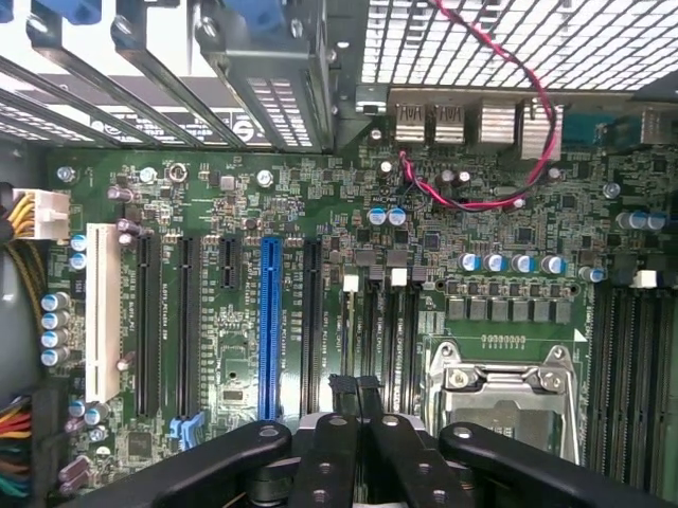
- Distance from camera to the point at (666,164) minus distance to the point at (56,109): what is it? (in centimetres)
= 5.5
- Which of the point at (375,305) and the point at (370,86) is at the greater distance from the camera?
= point at (375,305)
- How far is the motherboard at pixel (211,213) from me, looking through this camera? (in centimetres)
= 20.9
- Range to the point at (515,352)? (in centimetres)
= 20.9
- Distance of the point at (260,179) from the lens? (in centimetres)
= 20.7
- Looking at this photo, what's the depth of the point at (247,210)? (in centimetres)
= 20.8
